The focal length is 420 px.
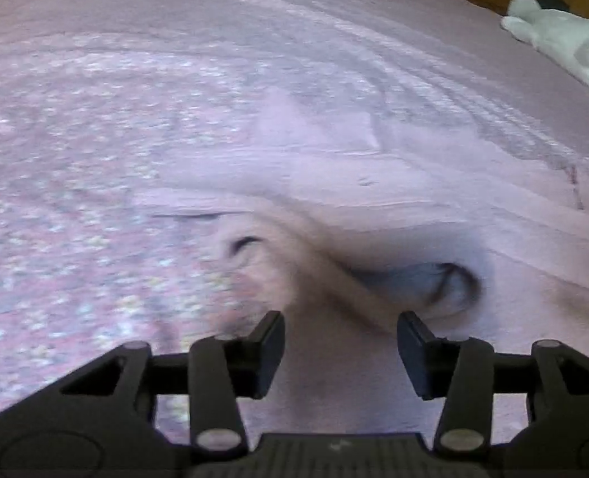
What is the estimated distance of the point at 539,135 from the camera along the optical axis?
443 mm

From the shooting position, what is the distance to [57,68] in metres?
0.298

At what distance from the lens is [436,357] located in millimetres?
100

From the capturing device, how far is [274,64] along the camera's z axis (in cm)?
37.5

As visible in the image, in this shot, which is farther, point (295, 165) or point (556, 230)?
point (556, 230)

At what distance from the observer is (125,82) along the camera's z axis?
30.3cm

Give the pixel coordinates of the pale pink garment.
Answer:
(391, 233)

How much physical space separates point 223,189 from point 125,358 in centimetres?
16.4

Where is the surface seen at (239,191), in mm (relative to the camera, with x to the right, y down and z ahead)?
(-33, -28, 241)

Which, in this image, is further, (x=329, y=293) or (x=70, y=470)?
(x=329, y=293)

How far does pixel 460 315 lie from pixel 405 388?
0.063 m

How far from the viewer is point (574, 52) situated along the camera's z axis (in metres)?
0.811

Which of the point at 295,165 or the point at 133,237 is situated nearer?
the point at 133,237

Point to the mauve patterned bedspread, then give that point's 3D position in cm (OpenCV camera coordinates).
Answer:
(27, 166), at (-17.1, -4.3, 22.2)

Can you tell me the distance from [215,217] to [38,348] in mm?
120

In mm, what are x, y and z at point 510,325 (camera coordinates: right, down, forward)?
(130, 54, 225)

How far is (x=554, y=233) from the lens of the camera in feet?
1.005

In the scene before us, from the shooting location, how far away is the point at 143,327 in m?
0.178

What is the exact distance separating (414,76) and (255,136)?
0.258 meters
